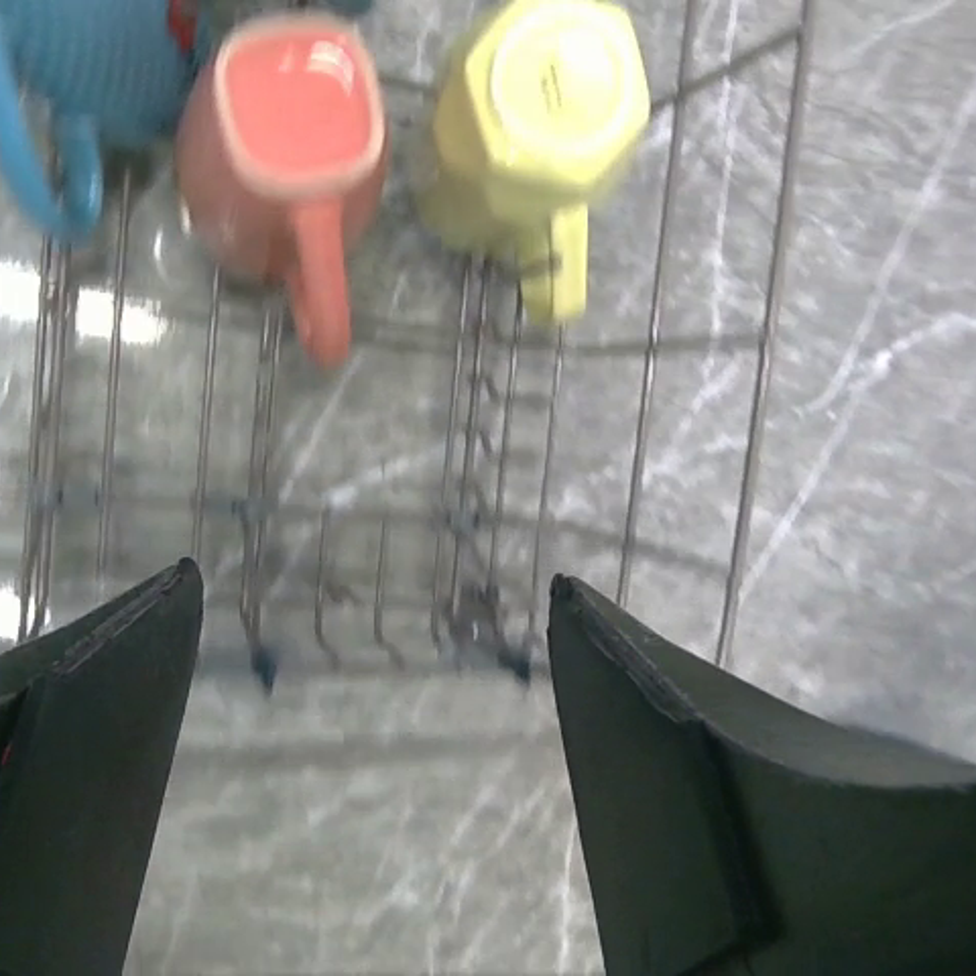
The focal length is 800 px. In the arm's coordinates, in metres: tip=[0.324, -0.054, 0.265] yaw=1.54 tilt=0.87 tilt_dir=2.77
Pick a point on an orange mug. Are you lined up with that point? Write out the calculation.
Orange mug: pixel (283, 143)
Where the gripper would land if it went straight down: (204, 488)
Gap right in the picture ≈ 0.004 m
Gap up in the picture ≈ 0.114 m
Picture right, in the arm's axes = (cos(yaw), sin(yaw)) = (cos(1.54), sin(1.54)) = (0.031, 1.000)
Picture up, in the arm's axes = (-sin(yaw), cos(yaw)) = (-1.000, 0.031)
Move = gap right × picture right + gap up × picture up = 0.004 × (0.031, 1.000) + 0.114 × (-1.000, 0.031) = (-0.114, 0.008) m
Target = tip + move = (0.324, -0.054) + (-0.114, 0.008) = (0.210, -0.046) m
Length of the move = √((-0.114)² + 0.008²) = 0.114 m
Lined up (within 0.02 m)? 0.114 ≥ 0.02, so no
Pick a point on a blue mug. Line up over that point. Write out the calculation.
Blue mug: pixel (112, 66)
Where the gripper would land if it went straight down: (204, 488)
Gap right in the picture ≈ -0.043 m
Gap up in the picture ≈ 0.147 m
Picture right, in the arm's axes = (cos(yaw), sin(yaw)) = (cos(1.54), sin(1.54)) = (0.031, 1.000)
Picture up, in the arm's axes = (-sin(yaw), cos(yaw)) = (-1.000, 0.031)
Move = gap right × picture right + gap up × picture up = -0.043 × (0.031, 1.000) + 0.147 × (-1.000, 0.031) = (-0.148, -0.038) m
Target = tip + move = (0.324, -0.054) + (-0.148, -0.038) = (0.176, -0.092) m
Length of the move = √((-0.148)² + (-0.038)²) = 0.153 m
Already lined up (within 0.02 m)? 0.153 ≥ 0.02, so no
